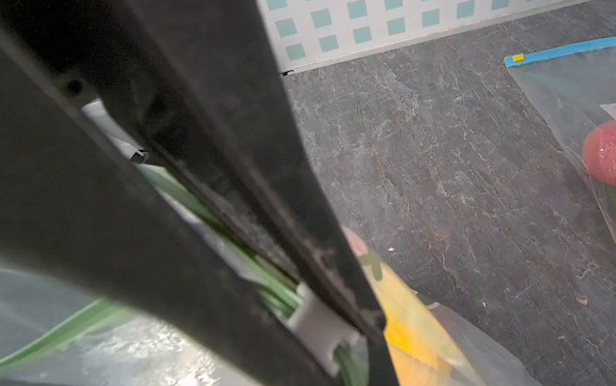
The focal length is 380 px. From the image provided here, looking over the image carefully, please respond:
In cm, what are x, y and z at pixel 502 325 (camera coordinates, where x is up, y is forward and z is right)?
(-11.8, 35.9, 18.9)

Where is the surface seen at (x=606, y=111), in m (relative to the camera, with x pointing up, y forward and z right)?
(0.081, 0.367, 0.323)

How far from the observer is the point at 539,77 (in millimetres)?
458

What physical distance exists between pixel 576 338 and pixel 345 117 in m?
0.358

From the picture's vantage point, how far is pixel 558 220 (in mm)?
384

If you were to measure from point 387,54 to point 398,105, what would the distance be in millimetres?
101

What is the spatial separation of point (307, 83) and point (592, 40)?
16.20 inches

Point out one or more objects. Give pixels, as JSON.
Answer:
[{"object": "white slider", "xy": [322, 329]}]

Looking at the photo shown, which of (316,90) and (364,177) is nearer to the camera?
(364,177)

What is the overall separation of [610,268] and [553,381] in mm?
120

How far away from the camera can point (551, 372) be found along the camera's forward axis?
1.086 feet

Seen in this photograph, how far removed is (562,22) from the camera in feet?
1.641

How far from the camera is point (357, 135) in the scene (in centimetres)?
51.5

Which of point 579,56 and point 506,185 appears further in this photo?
point 579,56

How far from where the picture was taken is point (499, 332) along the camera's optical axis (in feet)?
1.173

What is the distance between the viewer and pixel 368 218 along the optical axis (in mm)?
453

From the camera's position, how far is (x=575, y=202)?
1.270ft

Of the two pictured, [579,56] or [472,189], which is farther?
[579,56]
